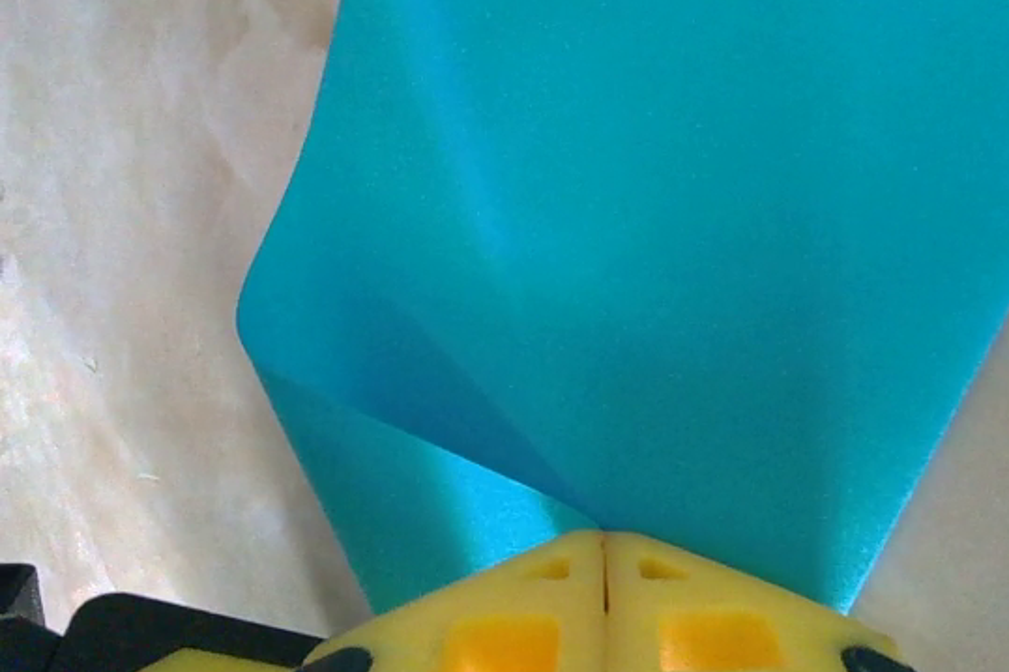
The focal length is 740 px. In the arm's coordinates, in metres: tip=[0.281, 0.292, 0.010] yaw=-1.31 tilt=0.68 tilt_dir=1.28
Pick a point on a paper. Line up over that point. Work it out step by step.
Paper: at (712, 173)
Where the gripper would land: (606, 568)
Offset right in the picture ≈ 0.014 m
Offset up in the picture ≈ 0.049 m
Picture right, in the arm's axes = (cos(yaw), sin(yaw)) = (cos(-1.31), sin(-1.31)) = (0.258, -0.966)
Picture up, in the arm's axes = (-sin(yaw), cos(yaw)) = (0.966, 0.258)
Move = offset right × picture right + offset up × picture up = 0.014 × (0.258, -0.966) + 0.049 × (0.966, 0.258) = (0.051, -0.001) m
New position = tip + move = (0.281, 0.292) + (0.051, -0.001) = (0.332, 0.291) m
Length of the move = √(0.051² + (-0.001)²) = 0.051 m
Lined up before moving (within 0.02 m)? 0.051 ≥ 0.02, so no
